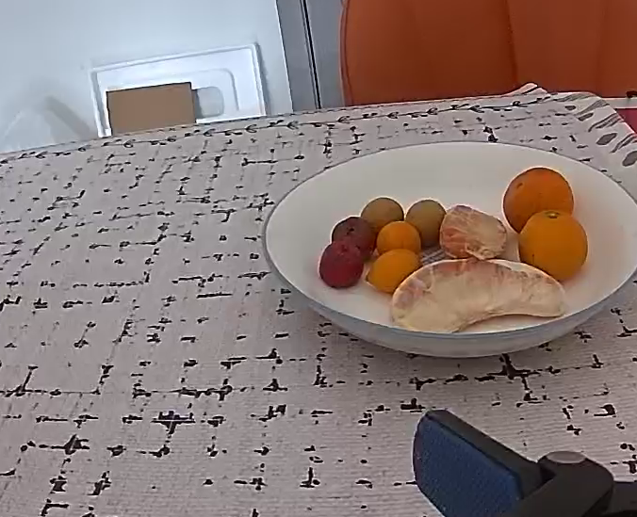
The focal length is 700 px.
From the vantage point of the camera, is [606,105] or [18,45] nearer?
[606,105]

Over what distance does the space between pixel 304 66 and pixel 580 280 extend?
61.18 inches

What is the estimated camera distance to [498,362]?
0.318 metres

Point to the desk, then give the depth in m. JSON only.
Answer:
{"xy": [128, 340], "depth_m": 0.361}

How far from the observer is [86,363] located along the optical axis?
1.135ft

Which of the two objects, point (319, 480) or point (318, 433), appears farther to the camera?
point (318, 433)

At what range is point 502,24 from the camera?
0.863 meters

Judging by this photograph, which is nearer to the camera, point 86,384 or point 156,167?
point 86,384

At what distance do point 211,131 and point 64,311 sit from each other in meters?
0.288

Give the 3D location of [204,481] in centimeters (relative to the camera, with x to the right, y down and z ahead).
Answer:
(-4.4, 9.0, 27.0)

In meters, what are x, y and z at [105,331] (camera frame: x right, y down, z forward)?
(-0.115, 0.041, 0.370)

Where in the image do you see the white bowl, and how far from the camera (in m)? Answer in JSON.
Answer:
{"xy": [609, 189], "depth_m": 0.373}

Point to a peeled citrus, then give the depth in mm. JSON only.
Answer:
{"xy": [472, 232], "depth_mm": 359}

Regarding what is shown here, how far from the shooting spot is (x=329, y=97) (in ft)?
6.037

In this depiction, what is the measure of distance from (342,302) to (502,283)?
0.082 m

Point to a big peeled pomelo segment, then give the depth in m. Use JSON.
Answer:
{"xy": [477, 295], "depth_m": 0.333}

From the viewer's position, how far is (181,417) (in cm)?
30.7

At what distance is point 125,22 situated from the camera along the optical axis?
1.759m

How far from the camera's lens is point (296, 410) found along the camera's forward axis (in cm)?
30.4

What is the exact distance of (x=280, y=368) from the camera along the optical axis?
328mm

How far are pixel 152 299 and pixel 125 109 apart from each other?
1551mm
